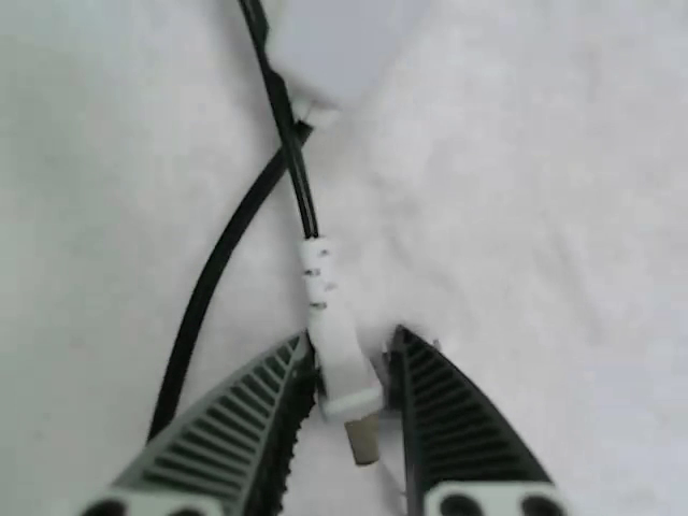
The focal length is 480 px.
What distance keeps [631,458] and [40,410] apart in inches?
6.71

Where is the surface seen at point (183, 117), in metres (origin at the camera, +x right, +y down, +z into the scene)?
(-0.039, -0.035, 0.118)

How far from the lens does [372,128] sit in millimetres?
114

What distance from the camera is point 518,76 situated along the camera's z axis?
107mm

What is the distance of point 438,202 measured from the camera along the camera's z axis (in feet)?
0.384

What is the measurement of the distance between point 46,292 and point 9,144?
0.041m

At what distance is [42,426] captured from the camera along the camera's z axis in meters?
0.152

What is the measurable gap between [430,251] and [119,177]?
0.081 meters

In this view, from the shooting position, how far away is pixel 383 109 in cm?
11.3

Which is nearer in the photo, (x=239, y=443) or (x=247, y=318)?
(x=239, y=443)

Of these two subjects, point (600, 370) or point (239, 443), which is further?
point (600, 370)

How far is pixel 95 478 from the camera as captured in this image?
155 millimetres

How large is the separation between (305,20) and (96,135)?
0.063 meters

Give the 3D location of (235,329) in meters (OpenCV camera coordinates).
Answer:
(-0.030, 0.019, 0.135)

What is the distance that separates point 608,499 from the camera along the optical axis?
0.430ft

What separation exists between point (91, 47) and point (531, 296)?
0.400ft

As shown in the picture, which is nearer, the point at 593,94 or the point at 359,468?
the point at 593,94

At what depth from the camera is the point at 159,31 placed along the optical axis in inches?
4.47

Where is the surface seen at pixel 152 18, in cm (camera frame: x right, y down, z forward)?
(-4.4, -5.6, 11.3)

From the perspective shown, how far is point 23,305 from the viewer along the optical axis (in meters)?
0.140

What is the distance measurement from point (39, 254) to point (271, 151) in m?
0.073
